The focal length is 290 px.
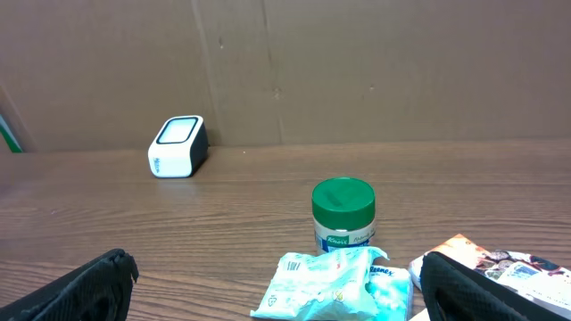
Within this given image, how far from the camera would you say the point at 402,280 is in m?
0.26

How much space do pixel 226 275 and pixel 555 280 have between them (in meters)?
0.30

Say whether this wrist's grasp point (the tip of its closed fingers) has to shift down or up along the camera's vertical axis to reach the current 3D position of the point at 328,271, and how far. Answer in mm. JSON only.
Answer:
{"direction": "down", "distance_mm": 71}

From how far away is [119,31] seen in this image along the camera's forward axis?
622mm

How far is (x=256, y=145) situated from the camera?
0.67 meters

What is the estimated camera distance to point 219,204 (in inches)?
18.30

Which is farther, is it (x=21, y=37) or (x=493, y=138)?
(x=21, y=37)

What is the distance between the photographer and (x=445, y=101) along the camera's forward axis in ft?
1.77

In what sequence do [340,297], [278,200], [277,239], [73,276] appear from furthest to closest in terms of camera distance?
[278,200], [277,239], [340,297], [73,276]

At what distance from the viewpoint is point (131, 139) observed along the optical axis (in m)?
0.75

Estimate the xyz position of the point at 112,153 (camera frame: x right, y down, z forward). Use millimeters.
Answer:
(-437, -14, 738)

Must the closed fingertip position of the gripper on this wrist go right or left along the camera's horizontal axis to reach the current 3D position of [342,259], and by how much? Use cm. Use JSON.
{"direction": "right", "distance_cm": 5.7}

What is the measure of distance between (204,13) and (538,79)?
61.6cm

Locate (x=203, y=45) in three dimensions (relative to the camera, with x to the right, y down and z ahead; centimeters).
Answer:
(-16.2, -23.5, 59.3)

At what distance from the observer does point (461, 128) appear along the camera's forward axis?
557 mm

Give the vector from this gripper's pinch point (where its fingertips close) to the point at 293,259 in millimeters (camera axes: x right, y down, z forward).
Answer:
(12, 73, 216)

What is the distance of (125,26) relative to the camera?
2.013ft

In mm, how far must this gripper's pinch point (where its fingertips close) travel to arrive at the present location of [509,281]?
242

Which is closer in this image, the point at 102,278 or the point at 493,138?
the point at 102,278

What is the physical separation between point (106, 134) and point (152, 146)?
28.9cm

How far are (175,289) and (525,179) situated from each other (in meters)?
0.50

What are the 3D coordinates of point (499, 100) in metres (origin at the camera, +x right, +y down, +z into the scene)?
(0.393, -0.107, 0.520)

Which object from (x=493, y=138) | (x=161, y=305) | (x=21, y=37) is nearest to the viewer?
(x=161, y=305)

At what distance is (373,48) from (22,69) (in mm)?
848

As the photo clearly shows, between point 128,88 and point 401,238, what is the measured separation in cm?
66.2

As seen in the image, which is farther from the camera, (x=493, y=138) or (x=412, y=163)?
(x=493, y=138)

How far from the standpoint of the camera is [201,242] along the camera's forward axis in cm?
38.7
